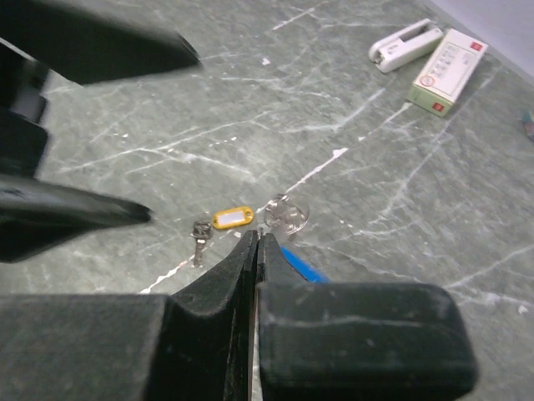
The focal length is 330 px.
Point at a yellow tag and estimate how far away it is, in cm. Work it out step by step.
Location: (238, 216)
Edge pixels: (213, 222), (253, 213)
Size in the image = sqrt((253 - 213)^2 + (222 - 213)^2) = 41 px
Physical size ≈ 4.8 cm
Depth = focal length * physical size / size in the image = 330 * 4.8 / 41 = 38.6 cm
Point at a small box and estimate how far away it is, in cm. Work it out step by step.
Location: (436, 88)
Edge pixels: (424, 108), (467, 36)
Size in the image = sqrt((467 - 424)^2 + (108 - 36)^2) = 84 px
Physical size ≈ 11.4 cm
Depth = focal length * physical size / size in the image = 330 * 11.4 / 84 = 44.8 cm
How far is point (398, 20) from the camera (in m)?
0.503
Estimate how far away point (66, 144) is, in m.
0.429
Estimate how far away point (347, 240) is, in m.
0.376
